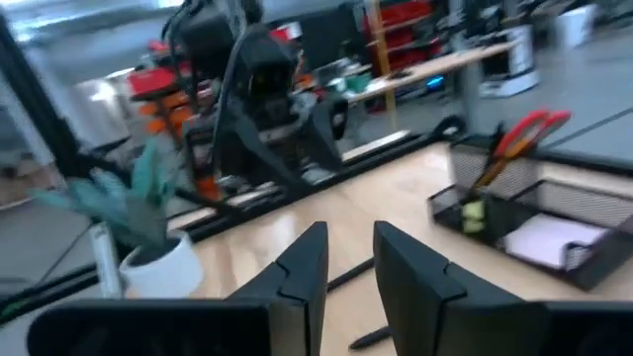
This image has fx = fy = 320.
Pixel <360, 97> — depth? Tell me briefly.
7.7 ft.
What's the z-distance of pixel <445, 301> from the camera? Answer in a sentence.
I'd say 0.2 ft.
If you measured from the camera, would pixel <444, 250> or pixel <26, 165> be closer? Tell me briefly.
Pixel <444, 250>, by the look of it.
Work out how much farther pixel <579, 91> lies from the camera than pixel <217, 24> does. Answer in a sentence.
Depth difference is 10.0 ft.
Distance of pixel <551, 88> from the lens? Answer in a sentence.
The camera is 12.3 ft from pixel <551, 88>.
